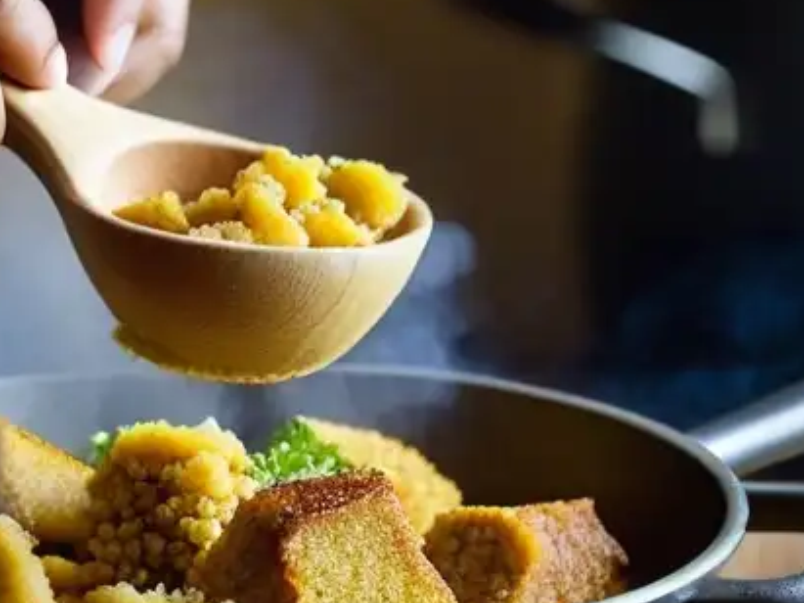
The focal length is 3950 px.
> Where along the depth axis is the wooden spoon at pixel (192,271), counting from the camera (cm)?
Roughly 102.8 cm from the viewpoint.
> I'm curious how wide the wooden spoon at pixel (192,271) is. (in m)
0.065 m wide.
